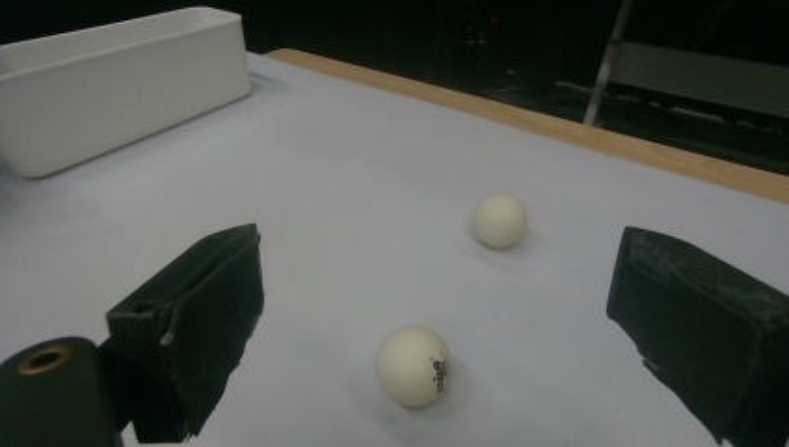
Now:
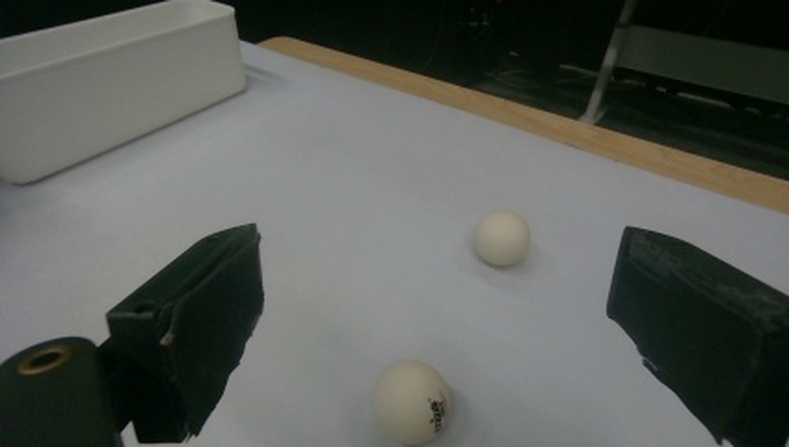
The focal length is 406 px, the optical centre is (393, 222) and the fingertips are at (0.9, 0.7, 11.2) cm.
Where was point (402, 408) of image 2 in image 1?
[403, 370]
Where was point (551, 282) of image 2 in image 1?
[549, 263]
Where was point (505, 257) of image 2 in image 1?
[503, 240]
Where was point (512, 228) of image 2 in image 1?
[510, 209]
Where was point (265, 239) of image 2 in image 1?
[264, 238]
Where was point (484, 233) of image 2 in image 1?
[483, 216]
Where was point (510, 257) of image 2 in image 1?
[508, 240]
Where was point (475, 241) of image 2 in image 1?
[474, 225]
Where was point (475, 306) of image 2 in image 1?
[474, 285]
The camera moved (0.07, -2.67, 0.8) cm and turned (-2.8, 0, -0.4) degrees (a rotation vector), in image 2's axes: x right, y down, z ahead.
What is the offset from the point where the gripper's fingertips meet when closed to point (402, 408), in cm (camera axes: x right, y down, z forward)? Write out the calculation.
Same point in image 1: (403, 370)
Lens distortion: small
Without the rotation = (403, 370) rotated by (2.8, 0, 0.4) degrees = (402, 348)
Parallax in y = 348 - 408 = -60 px
Pixels from centre = 348 - 222 = 126 px
Depth = (focal length * move down - pixels from centre * move ahead) / parallax = (406 * (-2.67) - 126 * 0.8) / (-60) = (-1084.02 - 100.8) / (-60) = -1184.82 / (-60) = 19.7 cm
Right of the camera = (x - centre x) * depth / focal length = (402 - 393) * 19.7 / 406 = 0.4 cm
Down from the camera = (y - centre y) * depth / focal length = (408 - 222) * 19.7 / 406 = 9.0 cm
From the fingertips = (right, down, depth) - fingertips = (0.4, 9.0, 19.7) - (0.9, 0.7, 11.2) = (-0.5, 8.3, 8.5) cm
Between the fingers? no
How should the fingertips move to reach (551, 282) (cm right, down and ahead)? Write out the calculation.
Same point in image 1: (549, 263)
Lens distortion: small
Without the rotation = (549, 263) rotated by (2.8, 0, 0.4) degrees = (548, 244)
Parallax in y = 244 - 282 = -38 px
Pixels from centre = 244 - 222 = 22 px
Depth = (focal length * move down - pixels from centre * move ahead) / parallax = (406 * (-2.67) - 22 * 0.8) / (-38) = (-1084.02 - 17.6) / (-38) = -1101.62 / (-38) = 29.0 cm
Right of the camera = (x - centre x) * depth / focal length = (551 - 393) * 29.0 / 406 = 11.3 cm
Down from the camera = (y - centre y) * depth / focal length = (282 - 222) * 29.0 / 406 = 4.3 cm
From the fingertips = (right, down, depth) - fingertips = (11.3, 4.3, 29.0) - (0.9, 0.7, 11.2) = (10.4, 3.6, 17.8) cm
Between the fingers? no
